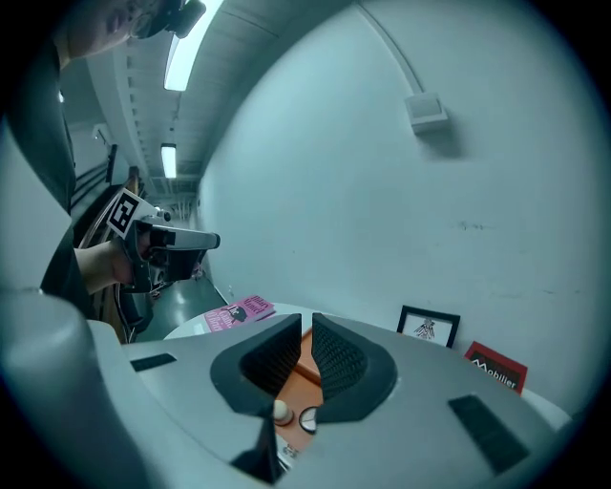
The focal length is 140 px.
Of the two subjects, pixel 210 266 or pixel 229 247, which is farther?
pixel 210 266

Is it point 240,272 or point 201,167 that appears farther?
point 201,167

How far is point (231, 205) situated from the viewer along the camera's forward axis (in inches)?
45.25

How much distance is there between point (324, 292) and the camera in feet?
1.75

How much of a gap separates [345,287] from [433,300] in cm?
26.5

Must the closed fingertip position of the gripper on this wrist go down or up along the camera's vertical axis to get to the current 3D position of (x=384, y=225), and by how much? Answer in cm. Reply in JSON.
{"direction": "up", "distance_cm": 10.2}

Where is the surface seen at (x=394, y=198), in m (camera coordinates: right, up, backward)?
(0.226, 0.117, -0.322)

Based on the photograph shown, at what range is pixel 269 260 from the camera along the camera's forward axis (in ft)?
2.59

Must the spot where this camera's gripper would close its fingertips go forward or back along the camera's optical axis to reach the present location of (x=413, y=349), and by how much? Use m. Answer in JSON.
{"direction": "back", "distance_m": 0.054}

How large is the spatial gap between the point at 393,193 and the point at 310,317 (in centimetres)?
47.8

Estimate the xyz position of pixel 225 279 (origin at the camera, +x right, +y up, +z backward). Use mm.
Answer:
(-993, -437, -1648)

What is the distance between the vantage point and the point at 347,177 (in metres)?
0.40

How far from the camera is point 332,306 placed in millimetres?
509

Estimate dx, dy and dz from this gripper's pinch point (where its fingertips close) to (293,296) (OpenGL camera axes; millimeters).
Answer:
(-50, -199, -568)

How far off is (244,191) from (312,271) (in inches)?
29.28

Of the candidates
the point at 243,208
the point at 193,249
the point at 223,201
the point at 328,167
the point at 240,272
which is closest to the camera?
the point at 193,249

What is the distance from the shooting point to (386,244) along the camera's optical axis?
0.35m

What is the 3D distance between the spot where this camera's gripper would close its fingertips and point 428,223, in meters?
0.35

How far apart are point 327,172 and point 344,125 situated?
6.42 inches

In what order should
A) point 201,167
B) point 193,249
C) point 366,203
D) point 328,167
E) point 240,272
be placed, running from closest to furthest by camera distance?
point 193,249
point 366,203
point 328,167
point 240,272
point 201,167

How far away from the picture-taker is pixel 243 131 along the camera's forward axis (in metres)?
0.87

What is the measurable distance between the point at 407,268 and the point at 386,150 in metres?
0.31

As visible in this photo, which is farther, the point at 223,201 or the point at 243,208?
the point at 223,201

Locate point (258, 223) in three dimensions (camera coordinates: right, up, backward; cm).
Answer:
(-28.0, 12.2, -83.2)

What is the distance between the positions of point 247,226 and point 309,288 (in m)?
0.62

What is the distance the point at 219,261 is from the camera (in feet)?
5.79

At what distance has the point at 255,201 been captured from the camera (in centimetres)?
82.6
